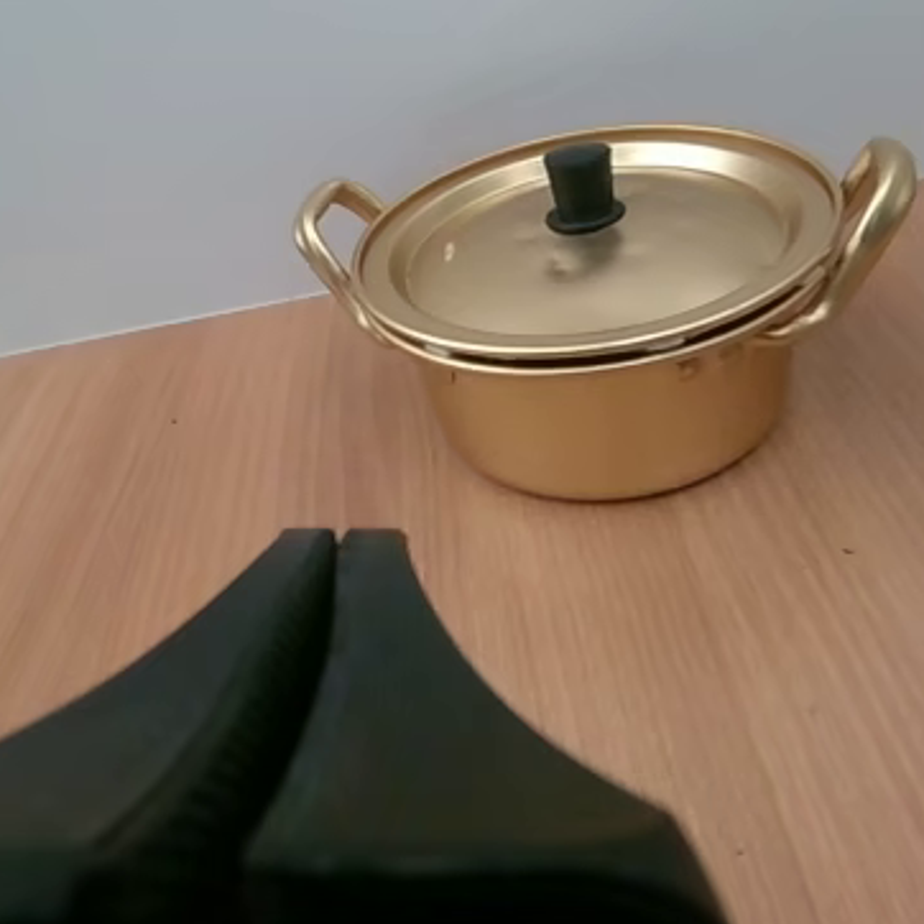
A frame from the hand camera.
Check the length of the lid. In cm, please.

15.7

